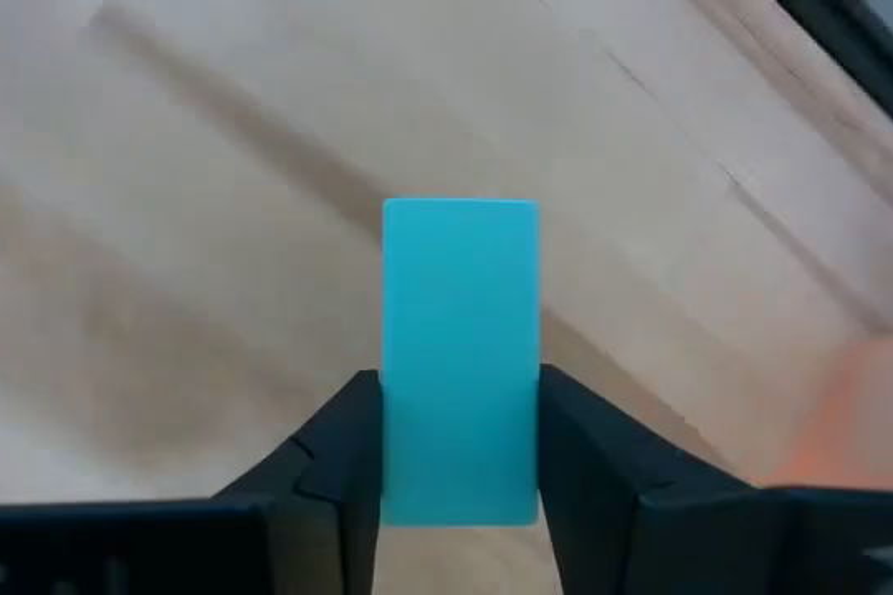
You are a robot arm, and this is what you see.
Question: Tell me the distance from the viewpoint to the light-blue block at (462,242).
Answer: 0.099 m

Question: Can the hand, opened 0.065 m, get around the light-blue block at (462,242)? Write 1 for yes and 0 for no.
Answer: 1

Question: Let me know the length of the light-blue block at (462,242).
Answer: 0.060 m

